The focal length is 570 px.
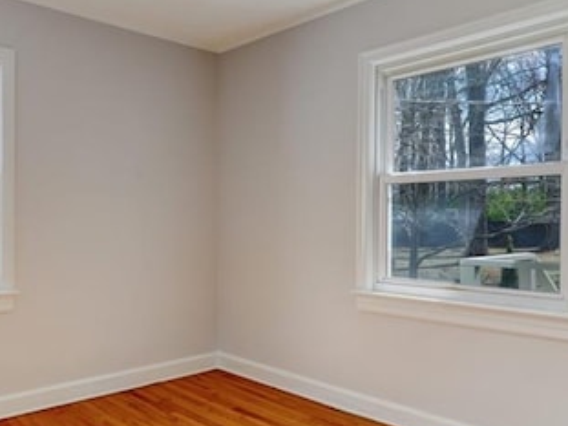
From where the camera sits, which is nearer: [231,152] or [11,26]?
[11,26]

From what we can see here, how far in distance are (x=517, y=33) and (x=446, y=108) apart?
495 millimetres

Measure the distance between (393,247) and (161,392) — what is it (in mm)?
1754

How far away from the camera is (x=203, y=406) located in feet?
11.3

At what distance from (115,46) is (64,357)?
81.0 inches

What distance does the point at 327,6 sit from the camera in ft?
11.8

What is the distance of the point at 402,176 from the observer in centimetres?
342

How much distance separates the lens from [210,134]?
4.34 metres

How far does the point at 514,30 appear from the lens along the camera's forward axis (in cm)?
295

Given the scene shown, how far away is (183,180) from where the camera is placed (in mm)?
4135

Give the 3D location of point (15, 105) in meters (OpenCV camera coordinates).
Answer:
(-1.57, -0.63, 3.12)

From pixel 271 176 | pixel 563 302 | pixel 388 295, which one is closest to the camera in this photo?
pixel 563 302

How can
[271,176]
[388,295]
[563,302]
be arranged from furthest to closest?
[271,176] > [388,295] > [563,302]

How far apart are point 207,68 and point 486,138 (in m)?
2.11

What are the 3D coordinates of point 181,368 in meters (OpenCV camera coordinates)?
(-0.76, 1.13, 4.08)

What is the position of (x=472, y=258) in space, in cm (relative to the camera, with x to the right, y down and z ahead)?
(94, 24, 317)

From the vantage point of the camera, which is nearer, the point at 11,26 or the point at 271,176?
the point at 11,26

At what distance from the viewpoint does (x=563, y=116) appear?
2858mm

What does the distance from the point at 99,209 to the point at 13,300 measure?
0.80 m

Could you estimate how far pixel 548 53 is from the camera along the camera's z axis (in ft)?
9.60

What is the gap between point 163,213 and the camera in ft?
13.1

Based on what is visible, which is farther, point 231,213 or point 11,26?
point 231,213

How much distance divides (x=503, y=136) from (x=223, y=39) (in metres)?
2.02
